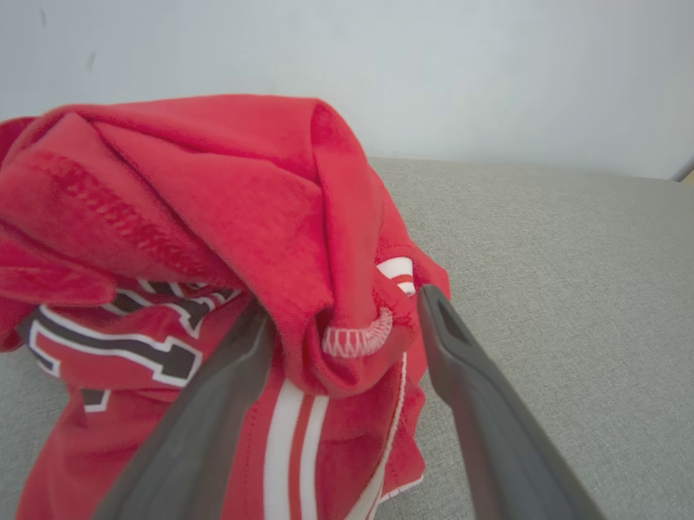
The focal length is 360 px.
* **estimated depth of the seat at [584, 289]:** 24.6 cm
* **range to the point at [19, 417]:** 15.2 cm
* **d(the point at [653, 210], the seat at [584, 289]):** 22.3 cm
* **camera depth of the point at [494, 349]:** 19.5 cm
